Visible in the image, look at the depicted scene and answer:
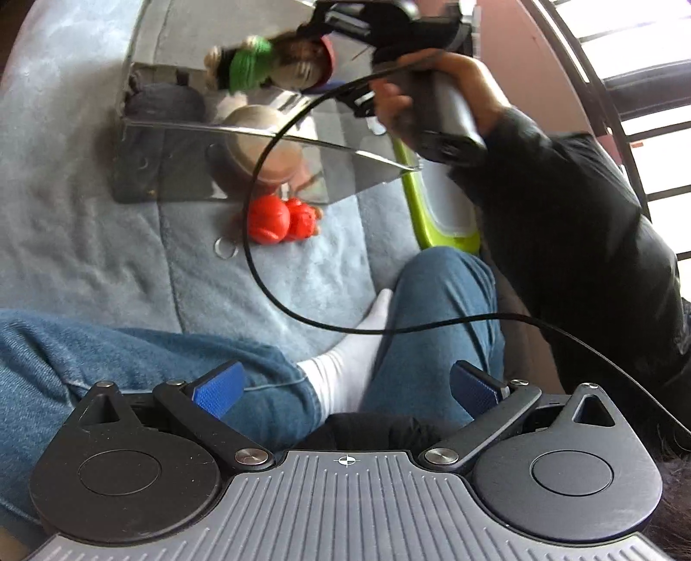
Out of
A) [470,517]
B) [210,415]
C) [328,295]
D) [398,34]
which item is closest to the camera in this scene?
[470,517]

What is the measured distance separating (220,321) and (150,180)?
0.503ft

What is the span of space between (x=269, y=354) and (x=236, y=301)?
0.065 meters

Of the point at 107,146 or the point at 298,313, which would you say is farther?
the point at 298,313

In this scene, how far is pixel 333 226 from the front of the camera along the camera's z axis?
43.0 cm

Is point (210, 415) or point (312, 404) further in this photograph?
point (312, 404)

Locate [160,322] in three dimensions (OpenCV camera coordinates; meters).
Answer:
(-0.173, 0.036, 0.262)

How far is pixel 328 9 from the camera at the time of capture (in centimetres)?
19.8

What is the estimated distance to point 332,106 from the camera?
454mm

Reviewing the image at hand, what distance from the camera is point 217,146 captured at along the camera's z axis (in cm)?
23.0

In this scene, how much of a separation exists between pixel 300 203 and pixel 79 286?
0.850 feet

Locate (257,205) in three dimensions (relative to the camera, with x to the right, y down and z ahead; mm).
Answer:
(-100, -85, 337)

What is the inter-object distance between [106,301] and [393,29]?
33.4 cm

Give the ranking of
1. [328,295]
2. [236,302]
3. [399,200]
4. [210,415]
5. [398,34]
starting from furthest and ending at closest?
[399,200], [328,295], [236,302], [398,34], [210,415]

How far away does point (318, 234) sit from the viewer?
0.409 meters

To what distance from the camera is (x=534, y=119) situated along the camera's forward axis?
0.543 metres

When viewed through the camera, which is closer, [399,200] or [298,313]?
[298,313]

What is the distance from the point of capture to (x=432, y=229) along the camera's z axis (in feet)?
1.724

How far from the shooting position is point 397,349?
1.279ft

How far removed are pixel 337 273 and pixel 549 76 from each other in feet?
2.017

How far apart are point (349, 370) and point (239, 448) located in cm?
32.9

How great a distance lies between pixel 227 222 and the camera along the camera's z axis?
32.4cm

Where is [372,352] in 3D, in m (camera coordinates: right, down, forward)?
(0.029, 0.088, 0.407)
